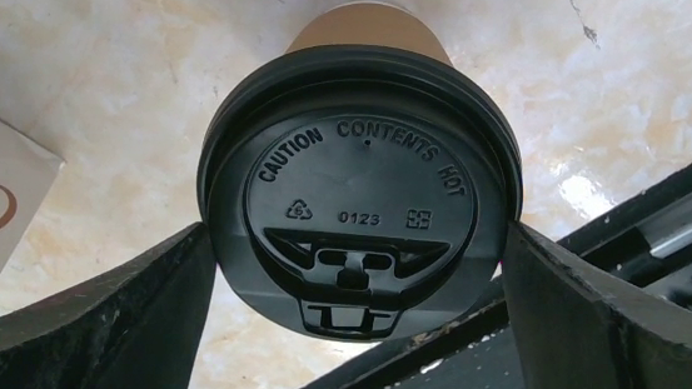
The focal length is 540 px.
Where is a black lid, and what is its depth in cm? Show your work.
Position in the image: (359, 185)
Edge pixels: (199, 193), (521, 193)
Size in pixels = 521 - 199 = 322 px
Physical size ~ 8.1 cm
Depth = focal length * physical size / size in pixels = 540 * 8.1 / 322 = 13.6 cm
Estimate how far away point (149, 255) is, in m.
0.114
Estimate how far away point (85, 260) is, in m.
0.293
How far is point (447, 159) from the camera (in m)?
0.128
